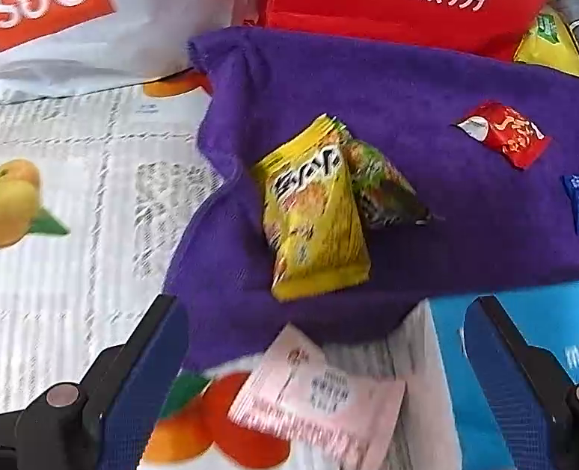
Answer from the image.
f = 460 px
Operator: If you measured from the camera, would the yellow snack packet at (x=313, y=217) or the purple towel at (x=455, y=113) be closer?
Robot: The yellow snack packet.
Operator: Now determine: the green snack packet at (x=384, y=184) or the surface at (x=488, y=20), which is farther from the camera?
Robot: The surface at (x=488, y=20).
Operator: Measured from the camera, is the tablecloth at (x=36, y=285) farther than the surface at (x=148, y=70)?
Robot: No.
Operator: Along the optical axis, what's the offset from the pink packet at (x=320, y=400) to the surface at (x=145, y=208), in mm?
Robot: 55 millimetres.
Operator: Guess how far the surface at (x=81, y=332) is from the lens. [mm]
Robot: 226 millimetres.
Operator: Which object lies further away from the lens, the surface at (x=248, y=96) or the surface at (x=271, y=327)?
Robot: The surface at (x=248, y=96).
